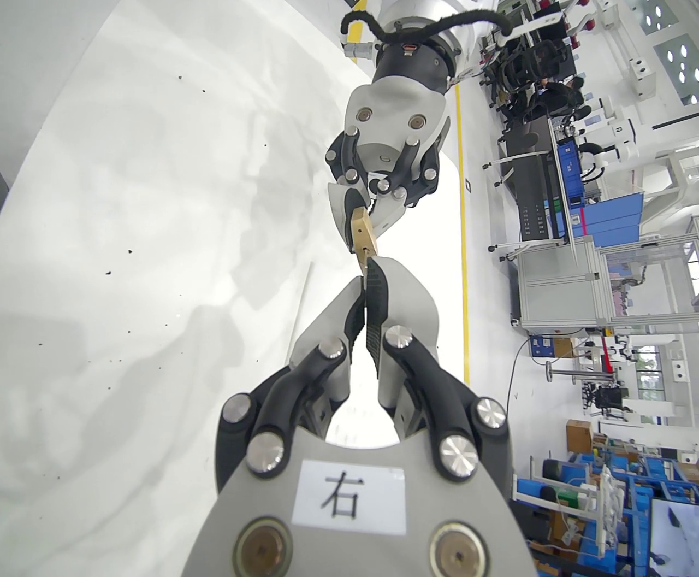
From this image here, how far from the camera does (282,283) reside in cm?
27.0

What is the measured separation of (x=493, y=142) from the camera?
312.7 centimetres

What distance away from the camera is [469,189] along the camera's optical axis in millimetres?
2399

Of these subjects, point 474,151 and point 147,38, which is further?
point 474,151

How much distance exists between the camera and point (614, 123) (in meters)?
2.634

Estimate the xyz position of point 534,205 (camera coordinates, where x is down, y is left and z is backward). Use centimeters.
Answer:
(-68.7, -175.6, -246.2)

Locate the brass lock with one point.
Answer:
[362,232]

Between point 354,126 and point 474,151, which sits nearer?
point 354,126

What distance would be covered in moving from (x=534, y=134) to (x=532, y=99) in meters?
0.875

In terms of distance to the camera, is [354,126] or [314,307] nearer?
[354,126]

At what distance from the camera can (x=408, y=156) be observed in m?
0.170

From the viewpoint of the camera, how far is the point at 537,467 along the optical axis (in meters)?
2.620

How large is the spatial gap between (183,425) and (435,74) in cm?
33.5

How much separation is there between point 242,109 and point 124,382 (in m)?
0.276

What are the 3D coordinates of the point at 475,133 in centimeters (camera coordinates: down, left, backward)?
(-153.5, -131.7, -274.0)

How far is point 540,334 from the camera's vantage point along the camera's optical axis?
9.338 ft

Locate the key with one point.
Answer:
[365,255]

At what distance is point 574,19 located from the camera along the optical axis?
141.28 inches

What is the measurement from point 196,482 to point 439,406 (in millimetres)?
228
